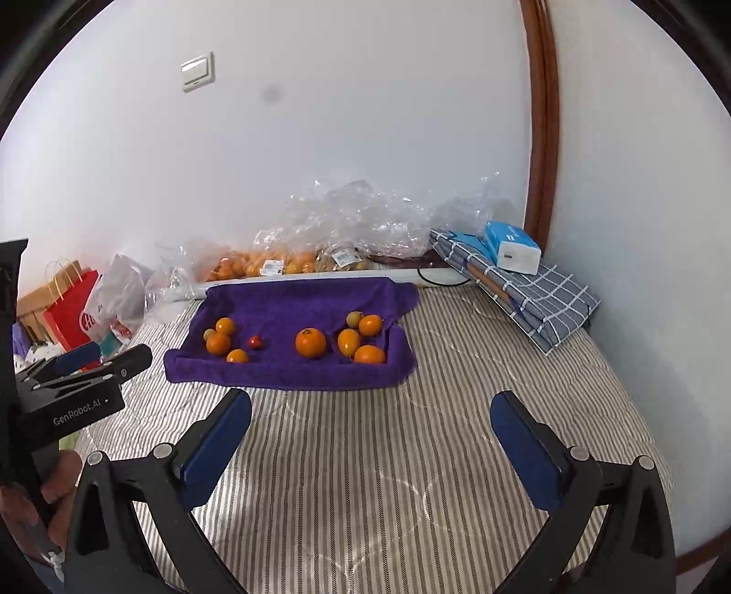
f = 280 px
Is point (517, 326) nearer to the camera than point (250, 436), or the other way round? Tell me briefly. Going with point (250, 436).
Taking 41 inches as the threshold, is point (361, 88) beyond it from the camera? No
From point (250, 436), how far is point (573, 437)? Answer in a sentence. They're about 16 inches apart.
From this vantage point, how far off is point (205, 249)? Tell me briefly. Estimated at 20 inches.
